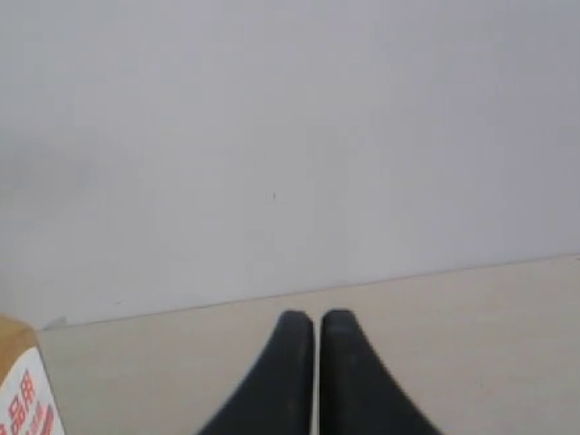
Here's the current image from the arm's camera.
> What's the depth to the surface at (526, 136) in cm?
53.4 centimeters.
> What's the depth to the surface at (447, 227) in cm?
57.3 centimeters.
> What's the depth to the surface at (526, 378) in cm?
45.0 centimeters.
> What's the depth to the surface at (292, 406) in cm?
8.4 centimeters.
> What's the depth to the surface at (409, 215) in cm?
56.7 centimeters.
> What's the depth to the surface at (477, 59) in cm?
50.3 centimeters.
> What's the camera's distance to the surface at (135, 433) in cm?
46.4 centimeters.
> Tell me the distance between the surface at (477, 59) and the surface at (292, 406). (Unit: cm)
46.9 centimeters.
